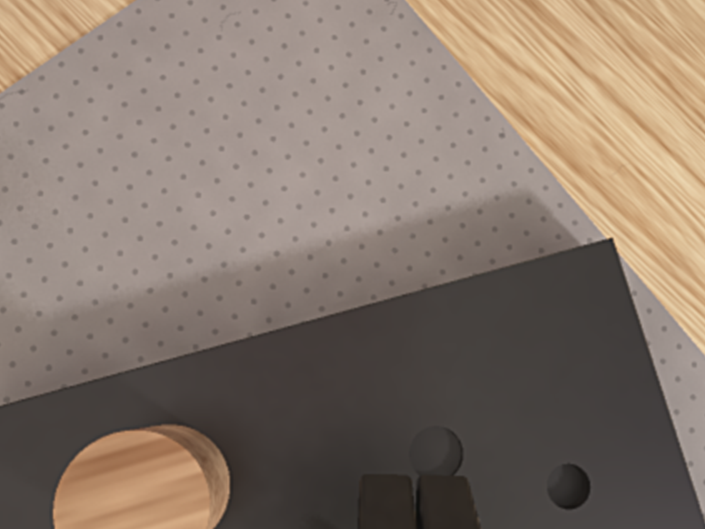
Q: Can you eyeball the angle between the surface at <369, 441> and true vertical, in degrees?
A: 90 degrees.
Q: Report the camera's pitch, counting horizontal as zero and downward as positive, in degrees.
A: 79 degrees.
